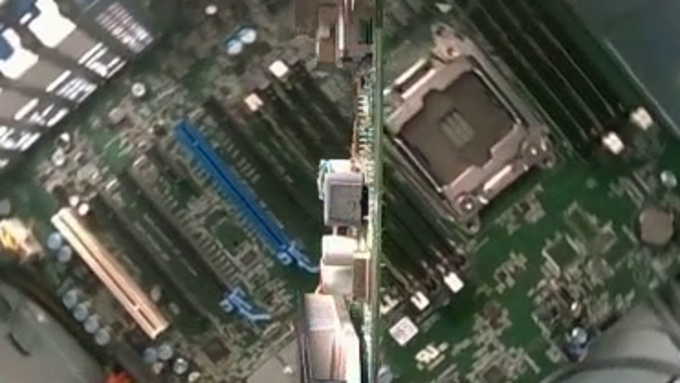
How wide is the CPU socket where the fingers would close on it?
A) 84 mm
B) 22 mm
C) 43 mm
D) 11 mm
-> A
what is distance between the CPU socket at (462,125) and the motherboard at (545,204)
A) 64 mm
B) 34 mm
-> A
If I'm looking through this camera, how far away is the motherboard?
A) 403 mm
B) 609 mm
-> A
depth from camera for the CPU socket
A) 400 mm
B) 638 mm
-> A
